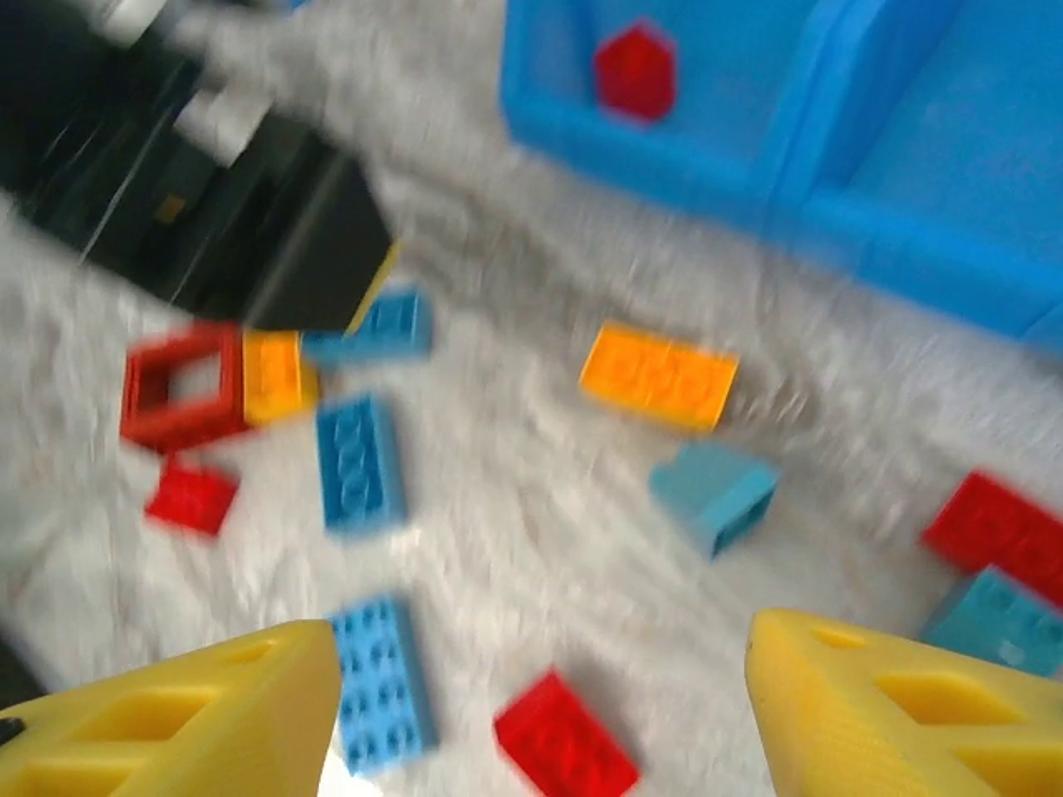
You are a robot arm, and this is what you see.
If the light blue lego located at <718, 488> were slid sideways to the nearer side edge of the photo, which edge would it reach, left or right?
right
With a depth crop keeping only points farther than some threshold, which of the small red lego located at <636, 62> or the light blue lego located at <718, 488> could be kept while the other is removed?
the small red lego
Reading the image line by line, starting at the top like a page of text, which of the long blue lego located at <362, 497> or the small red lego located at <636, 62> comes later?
the long blue lego
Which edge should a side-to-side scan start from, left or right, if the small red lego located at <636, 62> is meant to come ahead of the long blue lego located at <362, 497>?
right
